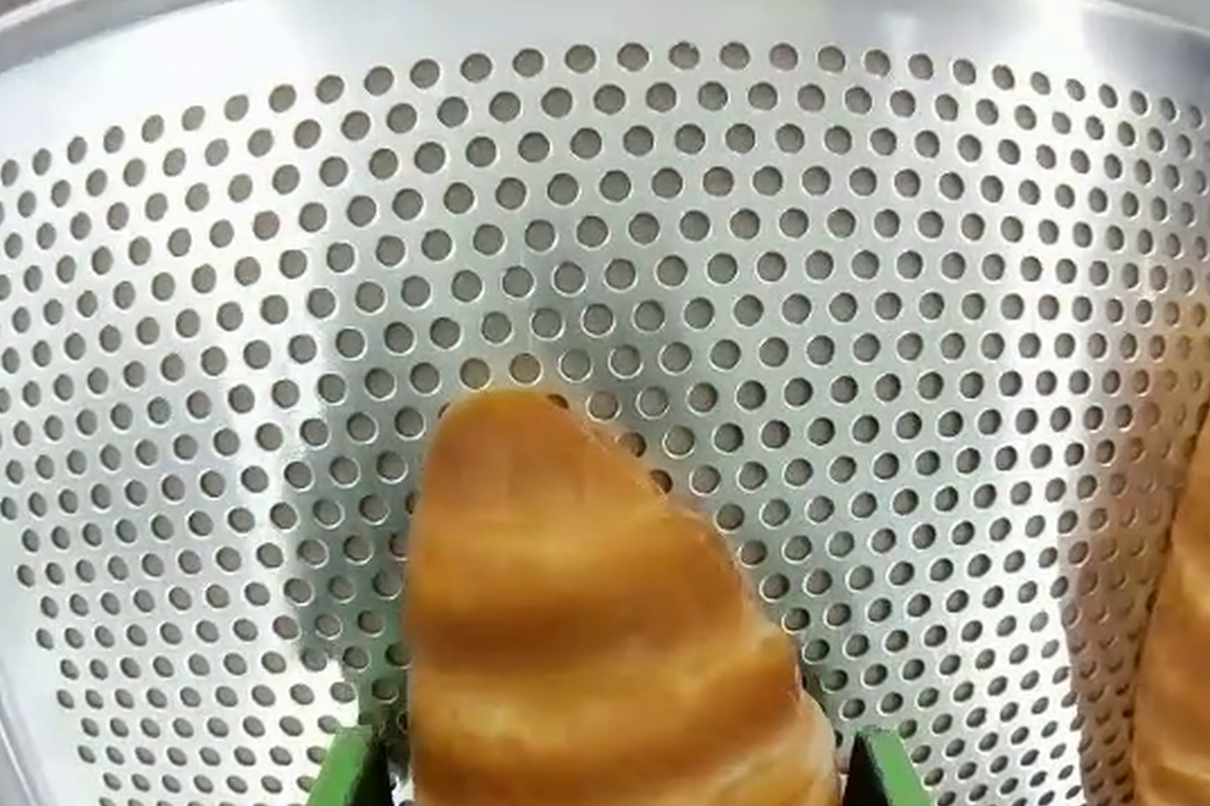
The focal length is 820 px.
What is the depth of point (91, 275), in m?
0.116
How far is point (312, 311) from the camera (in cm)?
12.2
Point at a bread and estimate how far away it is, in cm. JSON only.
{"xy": [627, 789], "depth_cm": 10.4}
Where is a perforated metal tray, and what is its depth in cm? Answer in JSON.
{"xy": [897, 248], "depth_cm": 12.6}
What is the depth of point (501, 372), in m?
0.128
